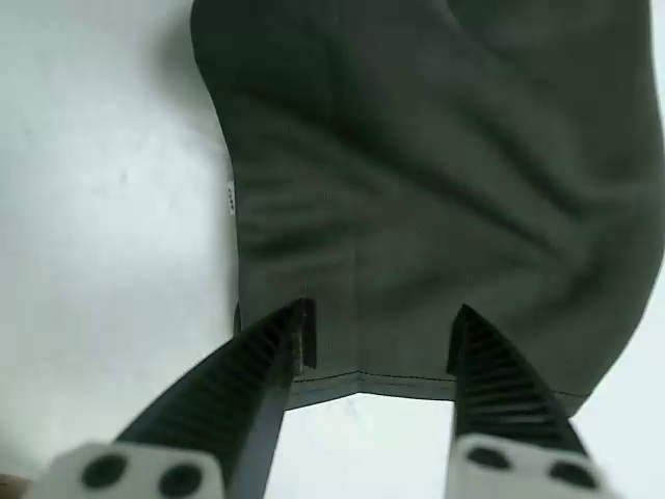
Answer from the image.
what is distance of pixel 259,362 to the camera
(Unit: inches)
4 inches.
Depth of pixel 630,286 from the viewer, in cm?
20 centimeters.
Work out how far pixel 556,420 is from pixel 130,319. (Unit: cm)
18 centimeters.
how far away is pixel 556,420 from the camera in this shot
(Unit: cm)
9 centimeters.
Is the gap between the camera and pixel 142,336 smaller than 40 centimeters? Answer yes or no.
Yes.
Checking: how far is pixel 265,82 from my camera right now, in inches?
7 inches.
